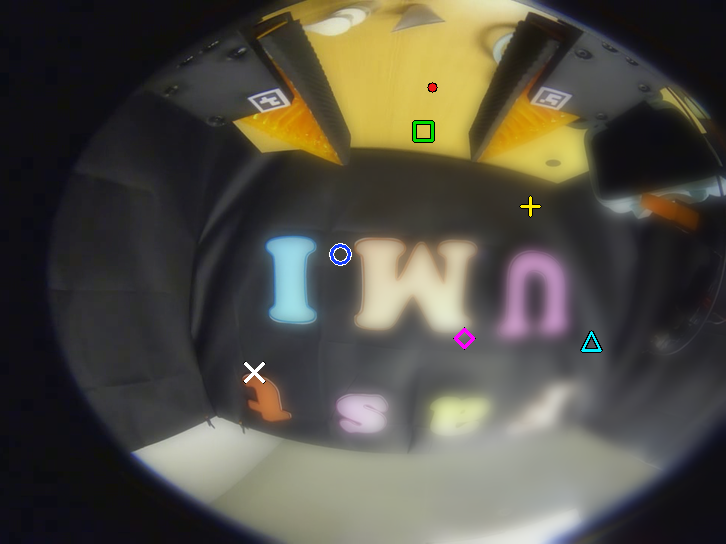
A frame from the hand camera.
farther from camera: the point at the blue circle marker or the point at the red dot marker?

The point at the blue circle marker

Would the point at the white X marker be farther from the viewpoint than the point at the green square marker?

Yes

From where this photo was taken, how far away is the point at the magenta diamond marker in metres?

0.70m

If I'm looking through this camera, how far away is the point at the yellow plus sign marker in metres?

0.65m

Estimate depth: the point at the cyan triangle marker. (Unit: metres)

0.60m

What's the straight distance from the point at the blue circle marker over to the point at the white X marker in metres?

0.66m

